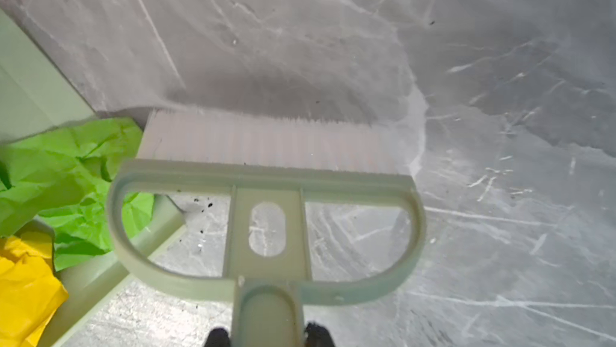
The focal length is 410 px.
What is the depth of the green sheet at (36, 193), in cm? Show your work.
Actual size ~ 5.9 cm
Opposite edges: (20, 140), (60, 269)
Apparent size = sqrt((60 - 20)**2 + (269 - 140)**2) = 135 px
Distance = focal length * actual size / apparent size = 410 * 5.9 / 135 = 17.9 cm
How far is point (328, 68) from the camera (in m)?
0.19
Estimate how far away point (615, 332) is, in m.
0.19
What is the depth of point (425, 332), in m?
0.19
